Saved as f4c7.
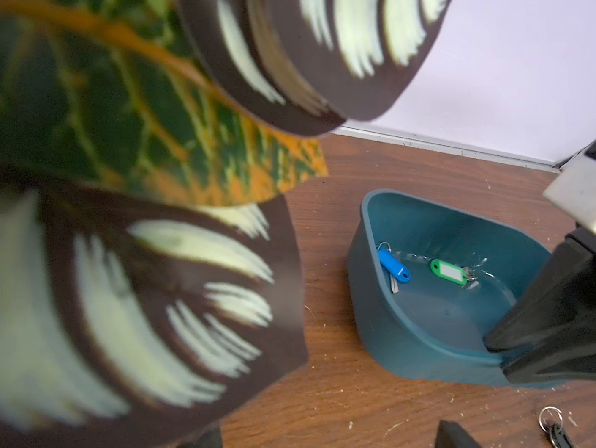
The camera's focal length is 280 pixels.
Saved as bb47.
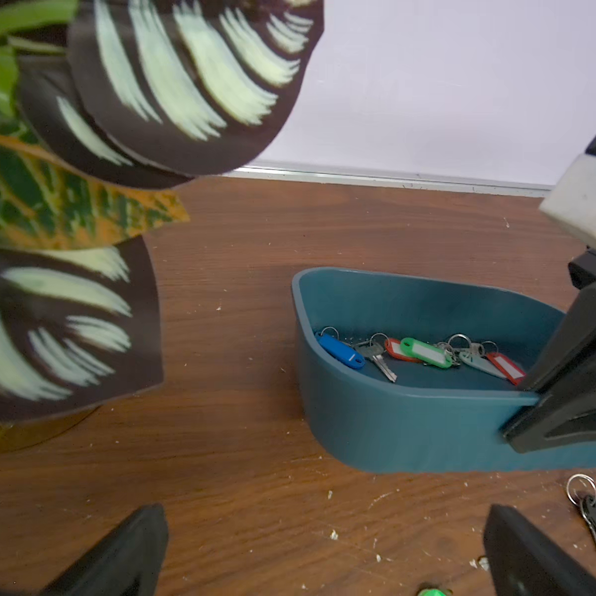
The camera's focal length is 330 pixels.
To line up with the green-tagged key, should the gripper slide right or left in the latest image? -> Right.
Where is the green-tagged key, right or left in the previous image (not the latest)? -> Right.
